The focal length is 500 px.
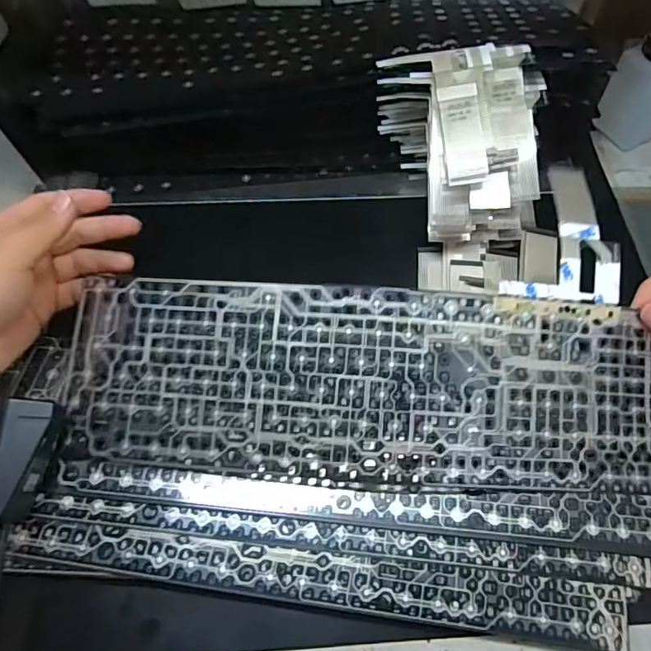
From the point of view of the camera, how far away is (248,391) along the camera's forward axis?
32.9cm

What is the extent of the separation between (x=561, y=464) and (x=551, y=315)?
0.314 feet

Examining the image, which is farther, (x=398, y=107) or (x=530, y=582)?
(x=398, y=107)

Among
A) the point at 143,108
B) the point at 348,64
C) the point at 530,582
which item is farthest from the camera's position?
the point at 143,108

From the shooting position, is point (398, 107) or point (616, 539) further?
point (398, 107)

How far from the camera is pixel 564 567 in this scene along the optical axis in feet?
0.929

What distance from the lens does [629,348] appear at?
31.2cm

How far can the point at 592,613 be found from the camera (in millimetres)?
271

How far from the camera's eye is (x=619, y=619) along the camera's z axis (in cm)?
26.7

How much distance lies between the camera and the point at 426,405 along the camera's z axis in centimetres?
30.6

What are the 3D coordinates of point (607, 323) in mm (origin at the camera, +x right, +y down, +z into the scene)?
(187, -1, 309)

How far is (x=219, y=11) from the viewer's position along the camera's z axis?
0.490 m

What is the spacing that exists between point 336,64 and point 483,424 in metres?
0.292

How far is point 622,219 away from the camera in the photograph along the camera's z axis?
0.426 m

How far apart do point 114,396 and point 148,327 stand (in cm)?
4.9

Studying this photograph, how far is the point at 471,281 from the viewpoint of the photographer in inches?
15.03

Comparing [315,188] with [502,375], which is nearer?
[502,375]

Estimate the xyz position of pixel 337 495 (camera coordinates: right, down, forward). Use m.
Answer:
(0.010, 0.107, 0.316)

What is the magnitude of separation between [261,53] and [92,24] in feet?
0.540

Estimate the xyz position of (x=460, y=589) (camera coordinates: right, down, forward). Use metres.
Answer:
(0.080, 0.155, 0.285)

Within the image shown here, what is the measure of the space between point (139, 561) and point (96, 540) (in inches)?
1.23

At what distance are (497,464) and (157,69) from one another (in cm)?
40.7

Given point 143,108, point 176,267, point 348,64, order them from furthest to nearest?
point 176,267 > point 143,108 > point 348,64
